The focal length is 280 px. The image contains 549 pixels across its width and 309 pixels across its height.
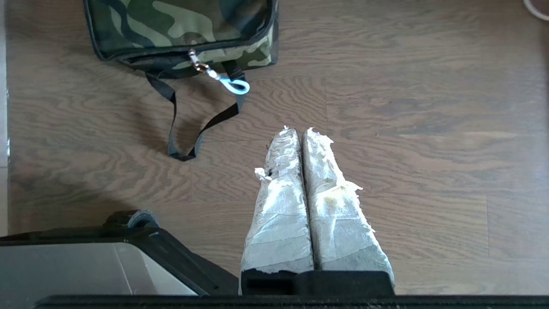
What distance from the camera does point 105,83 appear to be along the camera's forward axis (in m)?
0.630

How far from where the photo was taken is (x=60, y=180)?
0.637 m

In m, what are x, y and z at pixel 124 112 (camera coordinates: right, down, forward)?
(-0.346, -0.100, 0.626)

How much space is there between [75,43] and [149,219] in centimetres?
44.7

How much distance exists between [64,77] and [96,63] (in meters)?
0.085

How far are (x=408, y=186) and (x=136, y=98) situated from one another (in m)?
0.625

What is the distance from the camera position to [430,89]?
57.2cm

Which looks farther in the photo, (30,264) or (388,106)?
(388,106)

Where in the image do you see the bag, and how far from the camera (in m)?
(180, 30), 0.443 m

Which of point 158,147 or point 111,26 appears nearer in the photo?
point 111,26

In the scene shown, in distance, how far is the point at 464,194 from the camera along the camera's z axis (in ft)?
1.856

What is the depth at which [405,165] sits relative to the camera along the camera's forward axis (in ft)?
1.884

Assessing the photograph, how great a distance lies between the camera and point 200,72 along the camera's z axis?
0.543 metres

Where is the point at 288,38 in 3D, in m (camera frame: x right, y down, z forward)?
(0.026, -0.255, 0.598)

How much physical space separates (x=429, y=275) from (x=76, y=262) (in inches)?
24.78

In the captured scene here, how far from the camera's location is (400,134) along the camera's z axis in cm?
57.6

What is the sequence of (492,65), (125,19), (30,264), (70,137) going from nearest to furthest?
1. (30,264)
2. (125,19)
3. (492,65)
4. (70,137)

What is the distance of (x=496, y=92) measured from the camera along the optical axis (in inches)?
22.14
